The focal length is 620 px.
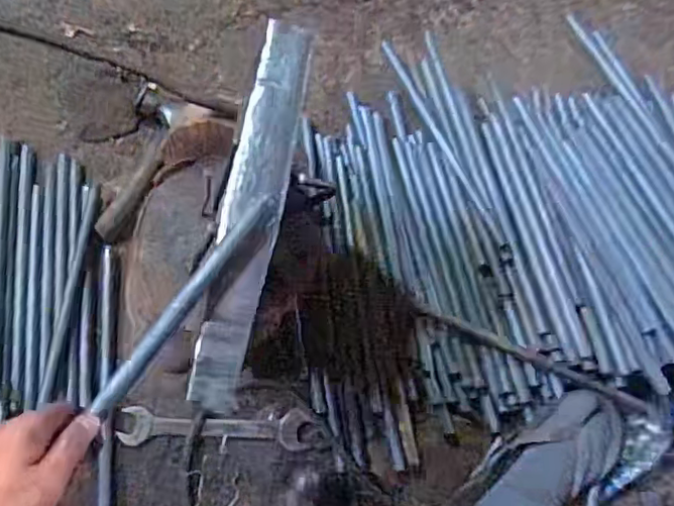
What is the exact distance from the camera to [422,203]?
0.845 metres

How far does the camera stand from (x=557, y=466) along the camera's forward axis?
2.585ft

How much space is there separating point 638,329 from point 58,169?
2.464ft

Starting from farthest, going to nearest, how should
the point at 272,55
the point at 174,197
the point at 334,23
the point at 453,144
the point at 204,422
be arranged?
the point at 334,23
the point at 453,144
the point at 204,422
the point at 174,197
the point at 272,55

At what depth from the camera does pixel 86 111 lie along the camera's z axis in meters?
0.797

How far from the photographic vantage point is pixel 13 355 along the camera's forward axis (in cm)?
66.9

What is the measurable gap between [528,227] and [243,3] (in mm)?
521

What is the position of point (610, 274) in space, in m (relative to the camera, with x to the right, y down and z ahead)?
(0.333, 0.027, 0.824)

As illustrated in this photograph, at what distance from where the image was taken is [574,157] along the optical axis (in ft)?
2.869

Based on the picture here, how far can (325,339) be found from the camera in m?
0.789

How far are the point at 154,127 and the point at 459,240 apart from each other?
43.0 centimetres

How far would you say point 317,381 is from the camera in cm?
77.6

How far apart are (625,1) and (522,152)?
0.454 m

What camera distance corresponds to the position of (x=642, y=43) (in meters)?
1.113

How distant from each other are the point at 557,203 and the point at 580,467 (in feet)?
1.073

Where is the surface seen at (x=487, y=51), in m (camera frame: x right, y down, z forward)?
(0.230, -0.315, 1.023)

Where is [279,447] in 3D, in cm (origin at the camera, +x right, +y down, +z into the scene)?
(-7.1, 23.8, 74.5)

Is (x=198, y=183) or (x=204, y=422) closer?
(x=198, y=183)

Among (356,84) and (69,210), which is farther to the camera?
(356,84)

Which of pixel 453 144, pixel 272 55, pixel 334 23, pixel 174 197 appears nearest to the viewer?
pixel 272 55

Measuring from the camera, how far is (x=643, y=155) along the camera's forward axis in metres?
0.879

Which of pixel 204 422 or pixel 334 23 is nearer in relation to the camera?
pixel 204 422

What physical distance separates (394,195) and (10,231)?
0.493 meters
